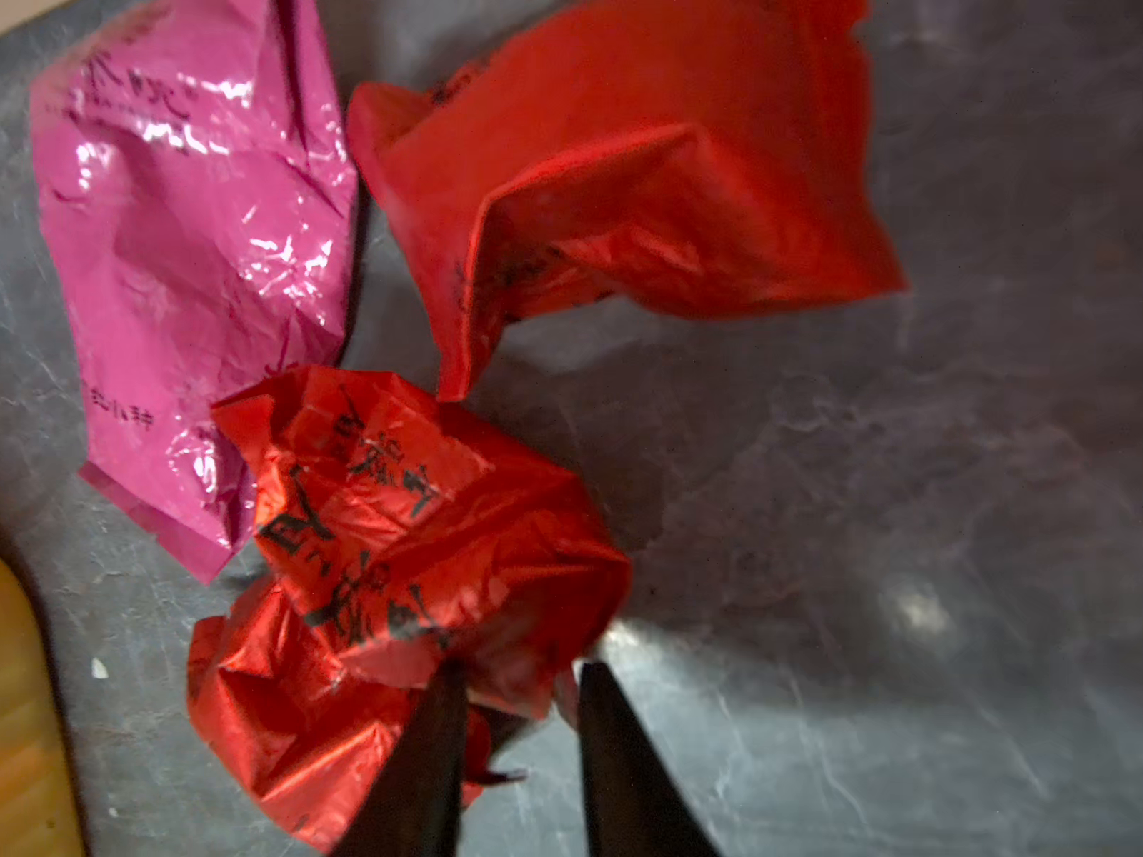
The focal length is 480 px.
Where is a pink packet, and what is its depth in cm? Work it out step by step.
Location: (193, 168)
Edge pixels: (67, 309), (351, 264)
Apparent size = sqrt((351 - 67)**2 + (309 - 264)**2) = 288 px
True size ~ 6.3 cm
Depth = focal length * true size / apparent size = 480 * 6.3 / 288 = 10.5 cm
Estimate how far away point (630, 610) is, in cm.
10.9
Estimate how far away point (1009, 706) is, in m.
0.087
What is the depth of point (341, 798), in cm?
10.9
